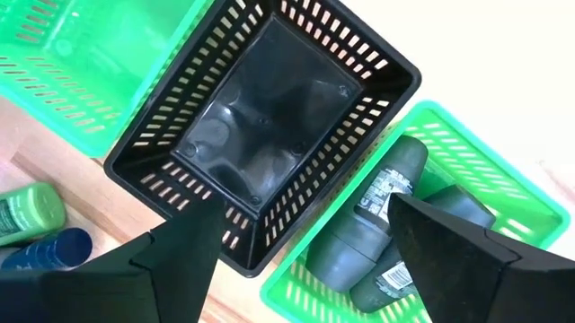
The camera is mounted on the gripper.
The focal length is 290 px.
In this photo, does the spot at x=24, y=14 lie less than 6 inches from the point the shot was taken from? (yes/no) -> No
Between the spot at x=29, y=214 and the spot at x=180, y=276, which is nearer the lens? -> The spot at x=180, y=276
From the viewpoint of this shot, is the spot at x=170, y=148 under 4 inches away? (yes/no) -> No
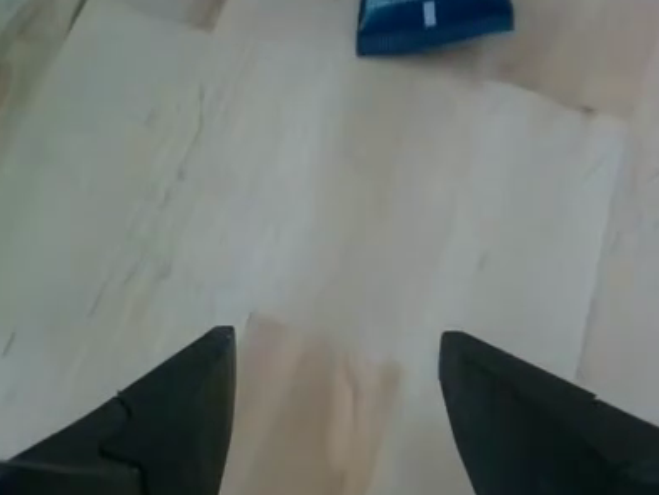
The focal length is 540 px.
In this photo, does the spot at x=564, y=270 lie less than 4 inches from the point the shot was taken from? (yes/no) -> No
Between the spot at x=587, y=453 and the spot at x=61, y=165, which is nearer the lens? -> The spot at x=587, y=453
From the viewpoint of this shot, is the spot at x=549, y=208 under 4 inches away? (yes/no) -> No
